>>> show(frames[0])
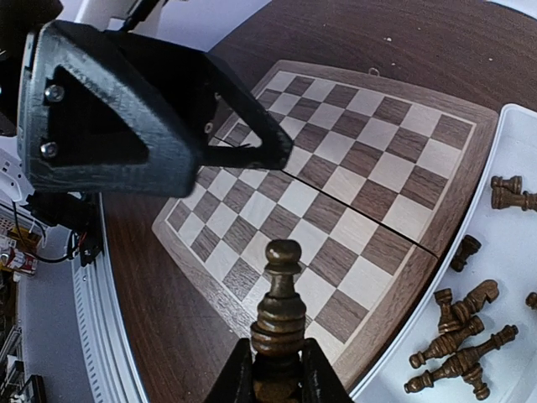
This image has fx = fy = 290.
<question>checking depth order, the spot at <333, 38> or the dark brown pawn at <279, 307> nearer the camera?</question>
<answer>the dark brown pawn at <279, 307></answer>
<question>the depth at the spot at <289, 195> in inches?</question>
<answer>about 10.2 inches</answer>
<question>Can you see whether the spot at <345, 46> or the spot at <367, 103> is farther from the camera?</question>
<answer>the spot at <345, 46></answer>
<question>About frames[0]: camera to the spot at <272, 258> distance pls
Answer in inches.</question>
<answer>about 3.3 inches</answer>
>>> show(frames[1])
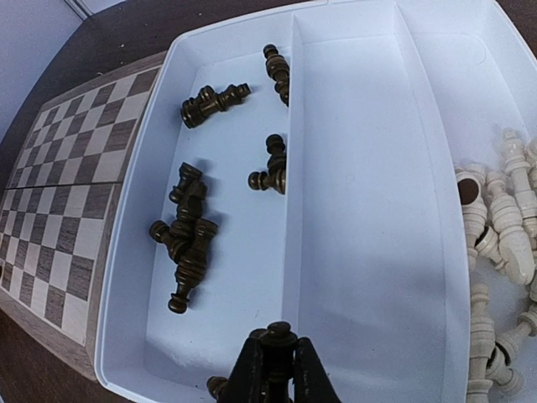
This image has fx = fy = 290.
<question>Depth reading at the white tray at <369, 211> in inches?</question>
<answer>about 5.9 inches</answer>
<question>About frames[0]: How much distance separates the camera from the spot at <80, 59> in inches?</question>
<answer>about 2.6 inches</answer>
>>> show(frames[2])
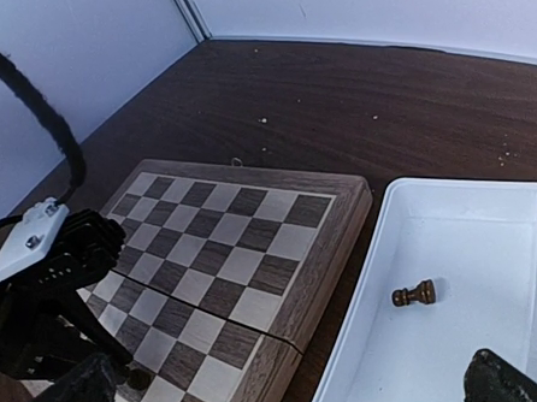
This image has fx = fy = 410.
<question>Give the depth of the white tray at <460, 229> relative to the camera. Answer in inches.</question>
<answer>about 10.7 inches</answer>
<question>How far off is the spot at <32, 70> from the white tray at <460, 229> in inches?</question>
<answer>about 27.8 inches</answer>
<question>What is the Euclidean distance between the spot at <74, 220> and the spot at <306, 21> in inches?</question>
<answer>about 20.9 inches</answer>
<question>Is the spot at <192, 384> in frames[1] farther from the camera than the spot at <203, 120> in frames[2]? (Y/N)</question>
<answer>N</answer>
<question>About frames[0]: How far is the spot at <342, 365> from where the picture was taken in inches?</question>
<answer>about 6.9 inches</answer>
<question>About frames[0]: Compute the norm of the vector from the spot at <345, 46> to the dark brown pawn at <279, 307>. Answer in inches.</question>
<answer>about 15.1 inches</answer>
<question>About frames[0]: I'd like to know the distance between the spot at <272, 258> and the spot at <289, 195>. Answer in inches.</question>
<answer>about 7.0 inches</answer>
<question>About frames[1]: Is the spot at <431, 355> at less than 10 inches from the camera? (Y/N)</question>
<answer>Y</answer>
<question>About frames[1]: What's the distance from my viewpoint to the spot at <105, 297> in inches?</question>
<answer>about 5.6 inches</answer>
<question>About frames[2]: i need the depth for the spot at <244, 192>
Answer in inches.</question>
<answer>about 14.4 inches</answer>
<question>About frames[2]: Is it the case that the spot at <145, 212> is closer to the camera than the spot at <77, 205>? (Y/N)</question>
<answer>Y</answer>
